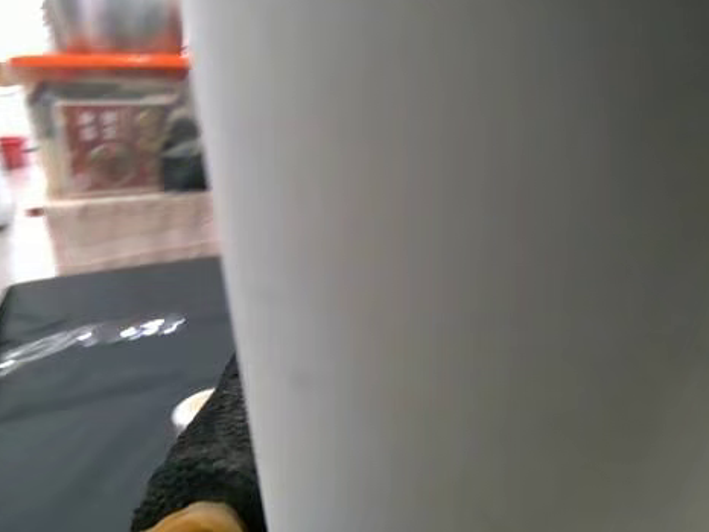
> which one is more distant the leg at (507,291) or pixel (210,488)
Pixel (210,488) is farther.
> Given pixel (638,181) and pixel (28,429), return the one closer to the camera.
Pixel (638,181) is closest.
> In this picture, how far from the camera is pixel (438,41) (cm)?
Depth: 3.8cm.
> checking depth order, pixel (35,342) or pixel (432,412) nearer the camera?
Closer: pixel (432,412)
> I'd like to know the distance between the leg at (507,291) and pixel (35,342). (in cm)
~62.0cm
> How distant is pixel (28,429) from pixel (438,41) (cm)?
approx 49.5cm
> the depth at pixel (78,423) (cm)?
It's about 45.7cm away.
